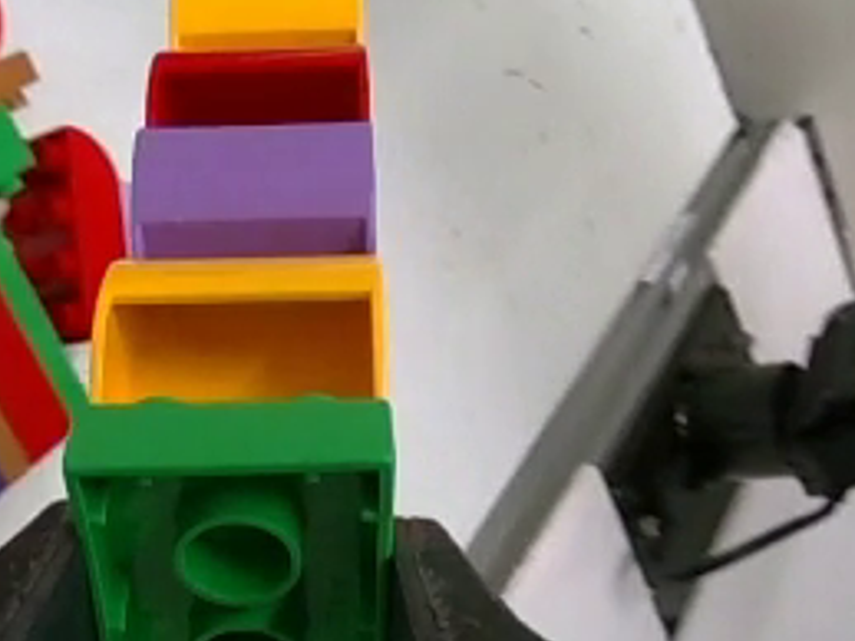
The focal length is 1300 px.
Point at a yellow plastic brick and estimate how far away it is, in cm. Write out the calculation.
Location: (226, 4)
Endpoints: (172, 9), (360, 4)
Size in the image = sqrt((360 - 172)**2 + (9 - 4)**2) = 188 px
True size ~ 3.0 cm
Depth = focal length * true size / size in the image = 1300 * 3.0 / 188 = 20.7 cm
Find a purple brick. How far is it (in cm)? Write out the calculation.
Location: (255, 186)
Endpoints: (132, 196), (373, 187)
Size in the image = sqrt((373 - 132)**2 + (196 - 187)**2) = 241 px
True size ~ 3.1 cm
Depth = focal length * true size / size in the image = 1300 * 3.1 / 241 = 16.7 cm
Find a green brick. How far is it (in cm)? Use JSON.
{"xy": [232, 523], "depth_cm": 12.9}
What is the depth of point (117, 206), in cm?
38.9
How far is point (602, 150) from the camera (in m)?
0.695
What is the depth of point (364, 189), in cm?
16.6
